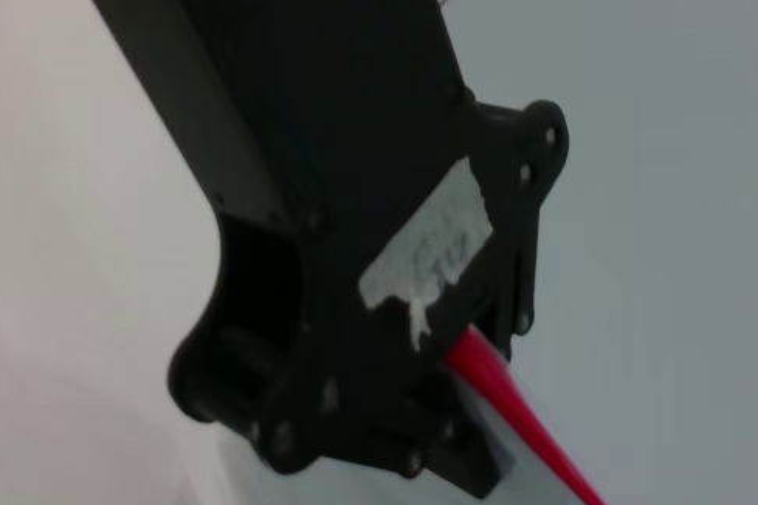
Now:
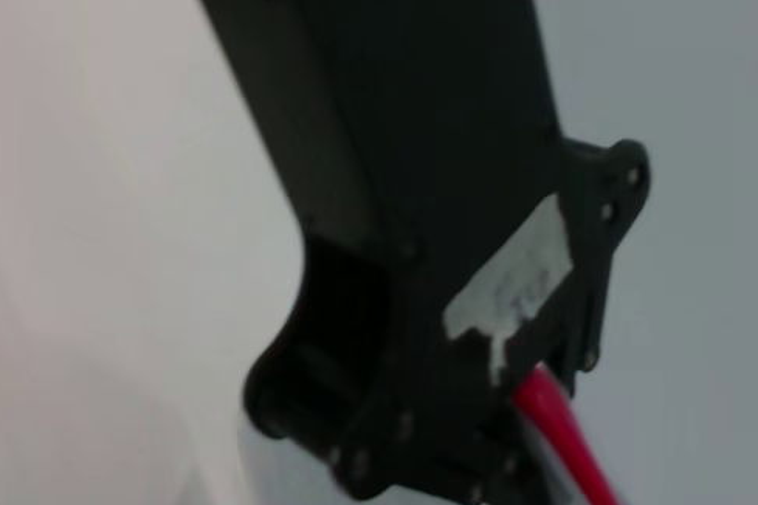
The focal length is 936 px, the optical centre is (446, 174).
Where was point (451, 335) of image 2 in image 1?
[369, 304]
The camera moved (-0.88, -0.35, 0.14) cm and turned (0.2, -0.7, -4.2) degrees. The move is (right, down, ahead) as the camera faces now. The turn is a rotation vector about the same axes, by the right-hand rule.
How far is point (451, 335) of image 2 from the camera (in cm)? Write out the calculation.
In image 1: (369, 304)
Lens distortion: small
With the camera's turn undone = (369, 304) rotated by (-0.2, 0.7, 4.2) degrees = (371, 302)
Shift in x = 371 - 451 = -80 px
Pixels from centre = 371 - 446 = -75 px
Depth = (focal length · move right - pixels from centre · move ahead) / shift = (936 · (-0.88) - (-75) · 0.14) / (-80) = (-823.68 - (-10.5)) / (-80) = -813.18 / (-80) = 10.2 cm
